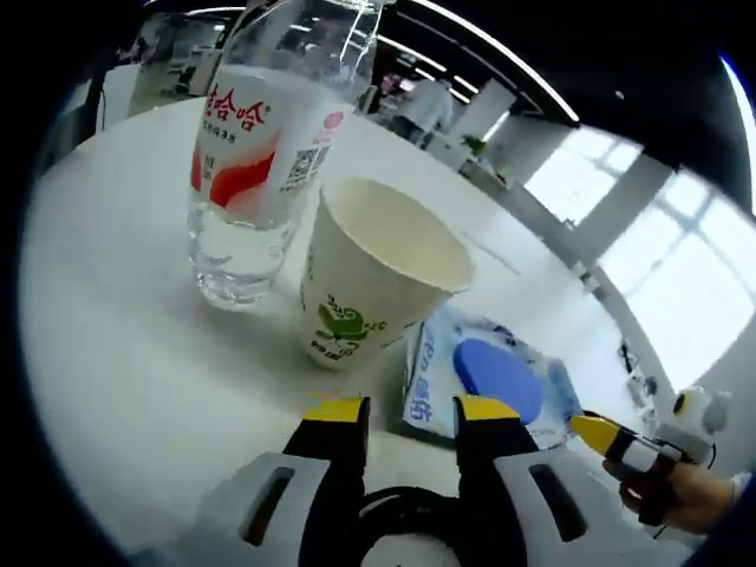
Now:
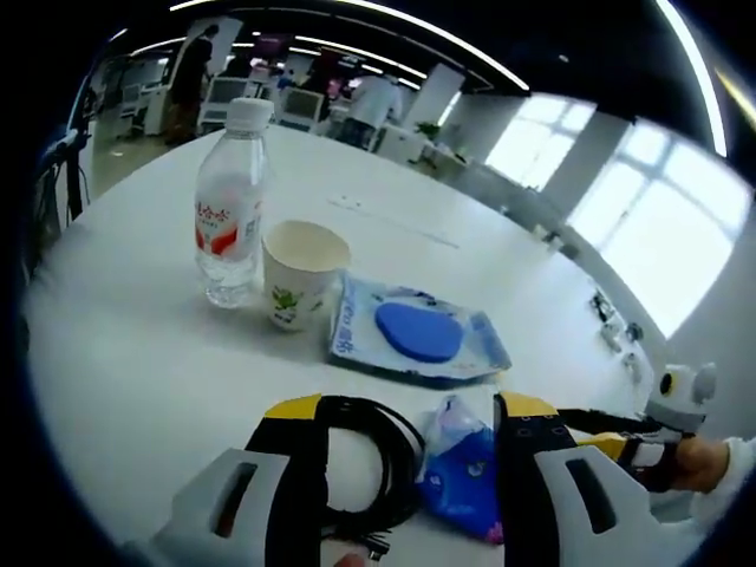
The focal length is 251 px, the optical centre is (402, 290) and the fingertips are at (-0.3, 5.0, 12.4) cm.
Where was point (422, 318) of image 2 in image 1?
[502, 363]
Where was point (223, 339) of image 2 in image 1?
[225, 363]
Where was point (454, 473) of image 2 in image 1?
out of view
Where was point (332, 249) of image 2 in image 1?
[437, 250]
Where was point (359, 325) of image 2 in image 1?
[437, 371]
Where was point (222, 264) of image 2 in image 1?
[231, 229]
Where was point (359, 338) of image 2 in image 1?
[436, 393]
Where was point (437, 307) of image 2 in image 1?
[516, 349]
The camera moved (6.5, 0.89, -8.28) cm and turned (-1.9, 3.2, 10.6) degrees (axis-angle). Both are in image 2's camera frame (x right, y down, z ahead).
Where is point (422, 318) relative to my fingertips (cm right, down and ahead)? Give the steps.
Same point in image 1: (502, 363)
Lens distortion: too large to triangulate
Estimated depth: about 29.2 cm
Right of the camera = (x - centre x) * depth / focal length = (422 - 402) * 29.2 / 251 = 2.3 cm
Down from the camera = (y - centre y) * depth / focal length = (318 - 290) * 29.2 / 251 = 3.3 cm
From the fingertips = (right, down, depth) - fingertips = (2.3, 3.3, 29.2) - (-0.3, 5.0, 12.4) = (2.6, -1.7, 16.8) cm
Is that point where the fingertips would close? no
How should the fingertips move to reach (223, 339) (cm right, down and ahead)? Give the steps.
Same point in image 1: (225, 363)
Lens distortion: too large to triangulate
Estimated depth: about 17.1 cm
Right of the camera: about -15.2 cm
Down from the camera: about 4.2 cm
From the fingertips = (right, down, depth) - fingertips = (-15.2, 4.2, 17.1) - (-0.3, 5.0, 12.4) = (-14.9, -0.8, 4.7) cm
Is that point where the fingertips would close? no
